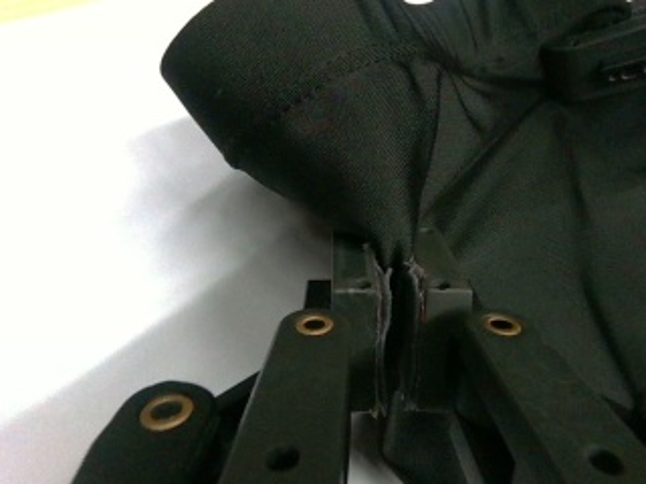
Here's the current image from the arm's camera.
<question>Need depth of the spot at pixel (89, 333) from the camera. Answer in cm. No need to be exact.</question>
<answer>11 centimeters</answer>
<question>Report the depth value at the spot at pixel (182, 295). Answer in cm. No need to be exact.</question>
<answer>12 centimeters</answer>
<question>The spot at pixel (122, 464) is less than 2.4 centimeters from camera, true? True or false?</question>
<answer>False</answer>
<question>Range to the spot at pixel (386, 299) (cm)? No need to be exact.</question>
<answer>9 centimeters</answer>
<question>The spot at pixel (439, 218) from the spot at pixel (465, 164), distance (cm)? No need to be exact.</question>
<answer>3 centimeters</answer>
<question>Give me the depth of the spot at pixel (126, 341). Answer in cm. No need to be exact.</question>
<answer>12 centimeters</answer>
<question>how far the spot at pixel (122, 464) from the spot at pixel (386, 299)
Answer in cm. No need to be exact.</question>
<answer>5 centimeters</answer>
